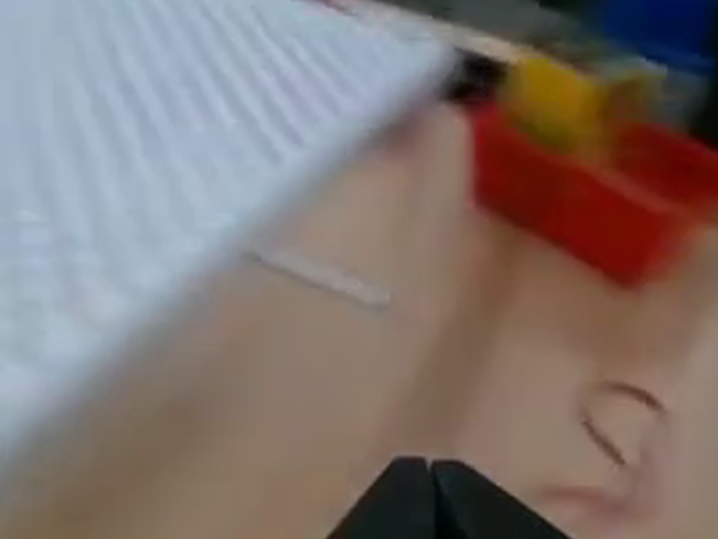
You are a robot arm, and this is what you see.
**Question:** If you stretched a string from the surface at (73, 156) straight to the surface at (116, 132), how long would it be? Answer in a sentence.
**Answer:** The surface at (116, 132) lies at a distance from the surface at (73, 156) of about 0.8 inches.

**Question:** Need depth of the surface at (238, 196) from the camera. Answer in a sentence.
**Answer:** The distance from the camera to the surface at (238, 196) is 9.9 inches.

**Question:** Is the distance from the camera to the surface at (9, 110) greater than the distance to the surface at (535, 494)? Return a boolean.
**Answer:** false

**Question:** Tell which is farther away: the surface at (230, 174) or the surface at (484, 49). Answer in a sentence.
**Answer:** Given the surface at (230, 174) and the surface at (484, 49), the farther one from the lens is the surface at (484, 49).

